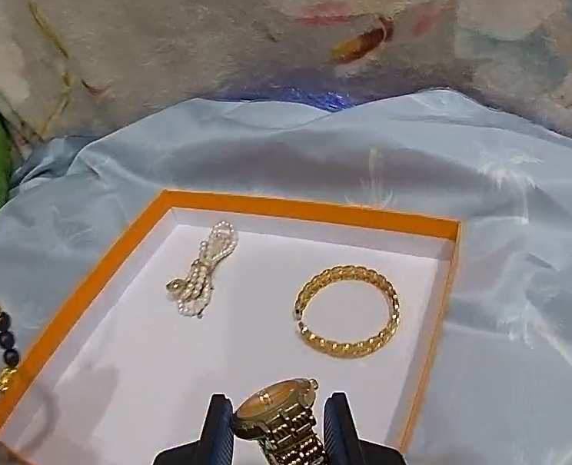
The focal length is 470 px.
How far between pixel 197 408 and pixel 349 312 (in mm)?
95

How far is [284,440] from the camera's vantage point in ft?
0.349

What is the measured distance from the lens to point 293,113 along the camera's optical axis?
334 millimetres

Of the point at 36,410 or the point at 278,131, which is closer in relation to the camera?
the point at 36,410

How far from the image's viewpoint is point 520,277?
244mm

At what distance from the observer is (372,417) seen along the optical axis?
205 millimetres

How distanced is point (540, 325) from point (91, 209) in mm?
341

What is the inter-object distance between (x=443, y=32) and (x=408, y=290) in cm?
18.3

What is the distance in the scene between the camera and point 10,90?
45.4 cm

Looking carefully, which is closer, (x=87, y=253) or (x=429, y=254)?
(x=429, y=254)

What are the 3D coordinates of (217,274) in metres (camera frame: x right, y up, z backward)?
(-0.043, -0.026, -0.298)

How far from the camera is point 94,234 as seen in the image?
1.180ft

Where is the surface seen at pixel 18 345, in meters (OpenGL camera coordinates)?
(-0.182, -0.072, -0.281)

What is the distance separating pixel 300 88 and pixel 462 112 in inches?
5.27

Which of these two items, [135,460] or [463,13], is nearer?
[135,460]

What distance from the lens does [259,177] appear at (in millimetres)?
329

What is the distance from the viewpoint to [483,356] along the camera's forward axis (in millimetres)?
228

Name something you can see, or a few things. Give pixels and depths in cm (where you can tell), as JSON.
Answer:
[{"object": "gold chain bracelet", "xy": [347, 312]}, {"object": "gold watch", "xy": [289, 431], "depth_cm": 10.7}, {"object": "orange tray", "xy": [62, 316], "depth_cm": 25.7}]
